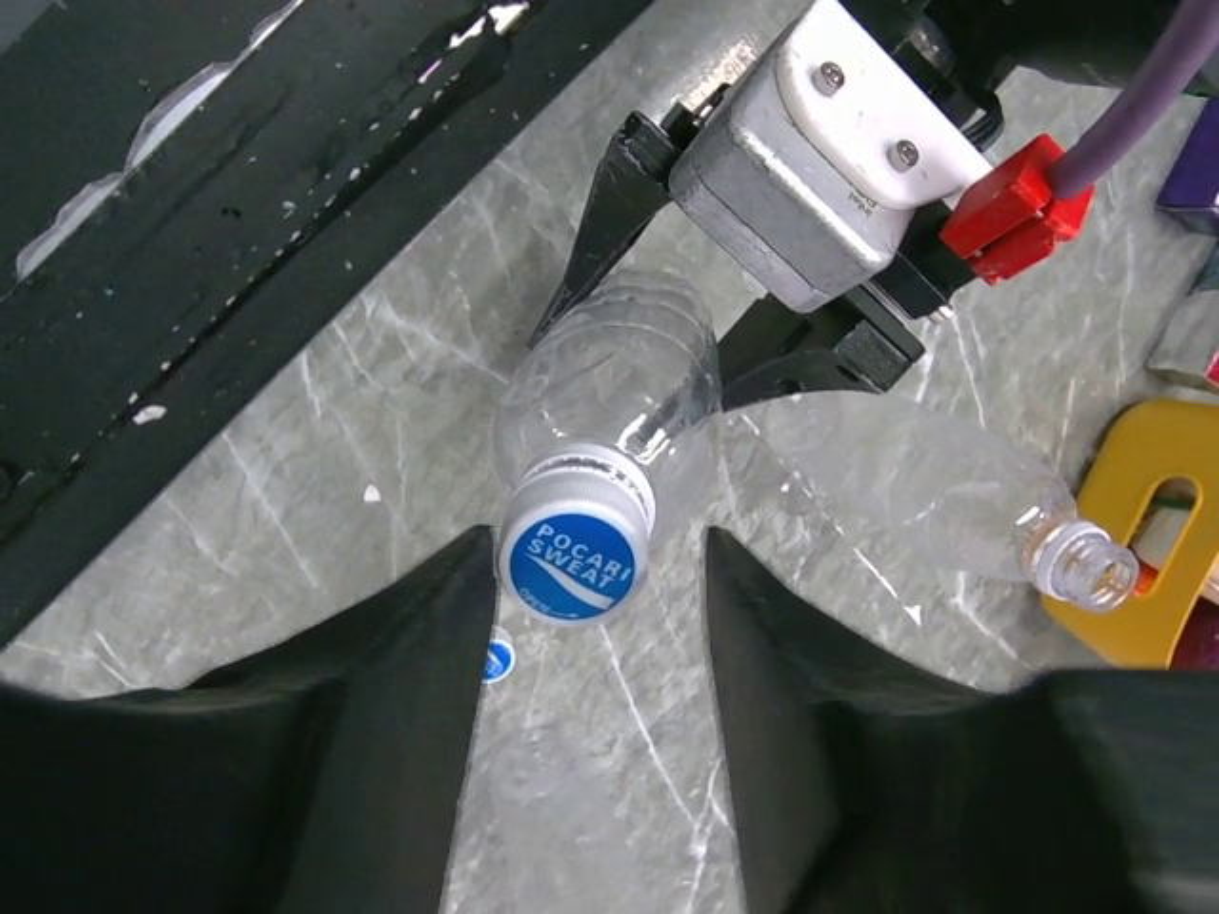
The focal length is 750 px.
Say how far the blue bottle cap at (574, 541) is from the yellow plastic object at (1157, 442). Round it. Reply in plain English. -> Straight-line distance, the blue bottle cap at (574, 541) to the yellow plastic object at (1157, 442): 51 centimeters.
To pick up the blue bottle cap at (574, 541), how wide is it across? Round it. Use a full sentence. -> To fit around the blue bottle cap at (574, 541), the fingers should spread 3 centimeters.
